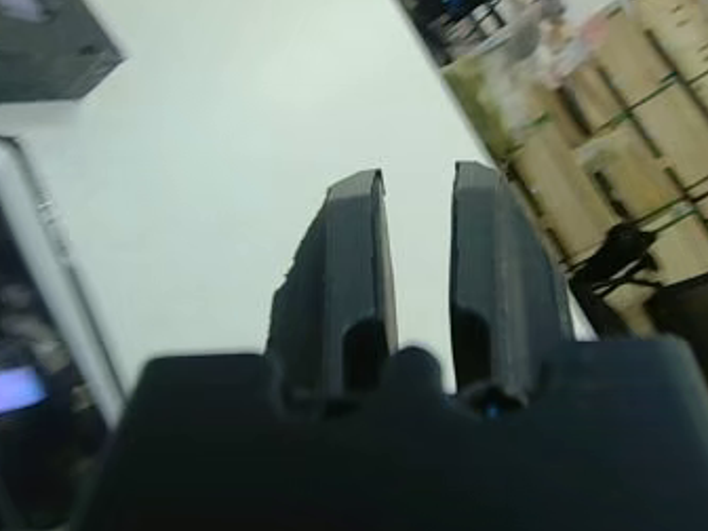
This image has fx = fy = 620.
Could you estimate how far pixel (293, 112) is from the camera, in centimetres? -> 35.7cm
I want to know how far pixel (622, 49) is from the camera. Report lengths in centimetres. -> 291.5cm
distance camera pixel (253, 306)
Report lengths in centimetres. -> 24.4cm
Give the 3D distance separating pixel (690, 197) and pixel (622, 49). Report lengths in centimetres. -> 84.5cm
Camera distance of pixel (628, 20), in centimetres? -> 291.6cm
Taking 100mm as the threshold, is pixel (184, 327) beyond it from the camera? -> Yes
